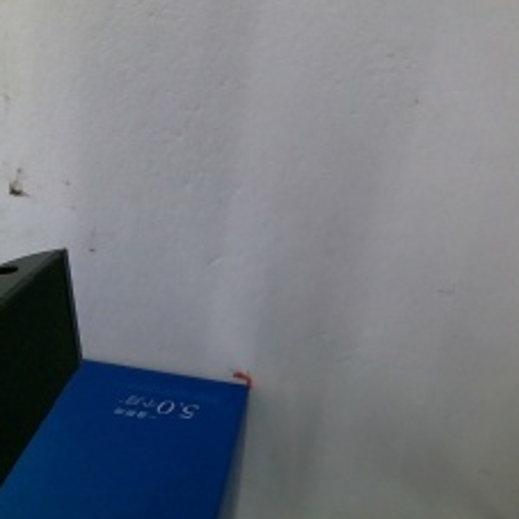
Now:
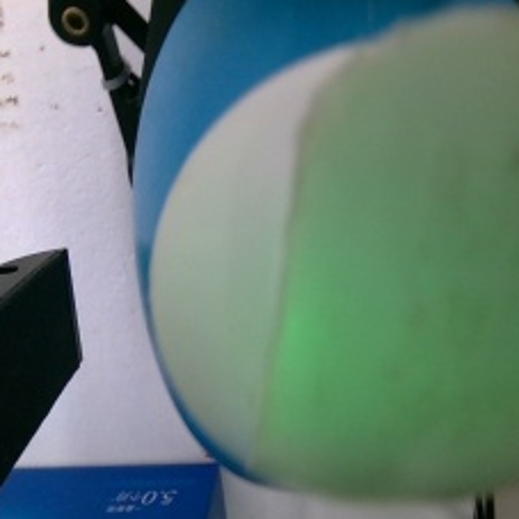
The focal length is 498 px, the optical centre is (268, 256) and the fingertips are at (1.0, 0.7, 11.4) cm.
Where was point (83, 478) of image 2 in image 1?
[87, 373]
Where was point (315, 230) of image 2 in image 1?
out of view
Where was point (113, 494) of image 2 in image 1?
[122, 396]
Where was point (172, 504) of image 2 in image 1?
[193, 419]
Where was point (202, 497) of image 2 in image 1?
[229, 419]
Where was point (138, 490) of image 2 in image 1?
[152, 397]
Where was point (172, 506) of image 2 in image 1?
[193, 421]
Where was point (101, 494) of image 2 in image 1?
[109, 394]
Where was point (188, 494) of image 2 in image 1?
[212, 413]
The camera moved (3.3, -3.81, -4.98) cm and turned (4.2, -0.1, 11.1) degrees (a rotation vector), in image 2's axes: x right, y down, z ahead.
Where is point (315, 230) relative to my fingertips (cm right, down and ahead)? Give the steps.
Same point in image 1: out of view, so can't triangulate
Depth by eye ≈ 7.4 cm
Right of the camera = (x − centre x) × depth / focal length = (315 − 268) × 7.4 / 498 = 0.7 cm
Down from the camera = (y − centre y) × depth / focal length = (230 − 256) × 7.4 / 498 = -0.4 cm
From the fingertips = (right, down, depth) − fingertips = (0.7, -0.4, 7.4) − (1.0, 0.7, 11.4) = (-0.3, -1.1, -4.0) cm
If I closed now, would that point be between the fingertips? no
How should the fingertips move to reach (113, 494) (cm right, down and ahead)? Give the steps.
Same point in image 1: (122, 396)
Lens distortion: small
Corrected for the turn = (122, 396) rotated by (-4.2, 0.1, -11.1) degrees = (153, 462)
Parallax in x = 153 − 113 = 40 px
Pixels from centre = 153 − 268 = -115 px
Depth = (focal length × move right − pixels from centre × move ahead) / parallax = (498 × 3.3 − (-115) × (-4.98)) / 40 = (1643.4 − 572.7) / 40 = 1070.7 / 40 = 26.8 cm
Right of the camera ≈ -8.4 cm
Down from the camera ≈ 13.0 cm
From the fingertips = (right, down, depth) − fingertips = (-8.4, 13.0, 26.8) − (1.0, 0.7, 11.4) = (-9.4, 12.3, 15.4) cm
If I closed now, would that point be between the fingertips? no
